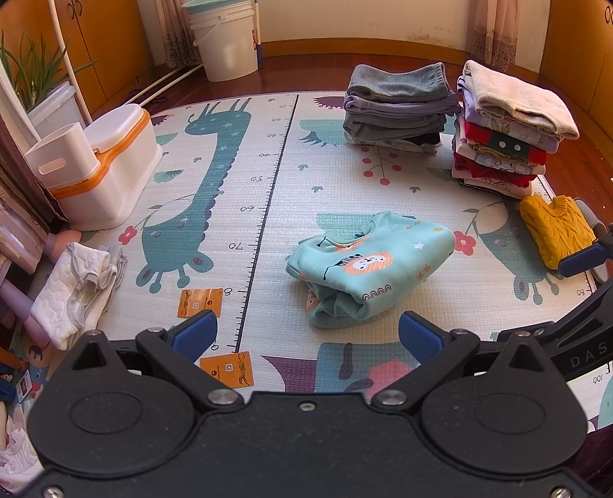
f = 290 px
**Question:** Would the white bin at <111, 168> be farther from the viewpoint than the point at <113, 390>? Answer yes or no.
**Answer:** yes

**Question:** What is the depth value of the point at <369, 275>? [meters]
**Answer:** 0.361 meters

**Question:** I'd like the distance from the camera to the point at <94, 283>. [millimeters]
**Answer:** 435 millimeters

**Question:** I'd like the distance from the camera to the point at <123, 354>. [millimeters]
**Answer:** 78 millimeters

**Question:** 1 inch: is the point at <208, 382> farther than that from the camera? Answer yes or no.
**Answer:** yes

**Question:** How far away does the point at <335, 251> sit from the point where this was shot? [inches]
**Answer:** 19.2 inches

